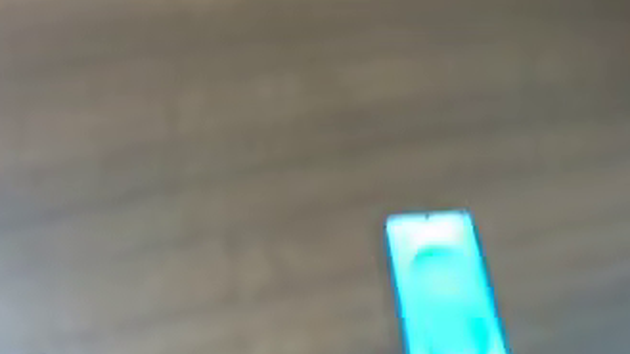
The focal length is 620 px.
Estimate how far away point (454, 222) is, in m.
0.475
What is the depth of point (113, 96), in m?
0.496
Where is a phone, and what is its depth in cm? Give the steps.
Pixel: (454, 341)
Edge pixels: (401, 321), (495, 304)
Size in pixels = sqrt((495 - 401)**2 + (321 - 304)**2) = 96 px
True size ~ 7.0 cm
Depth = focal length * true size / size in pixels = 620 * 7.0 / 96 = 45.2 cm
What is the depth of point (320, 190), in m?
0.479
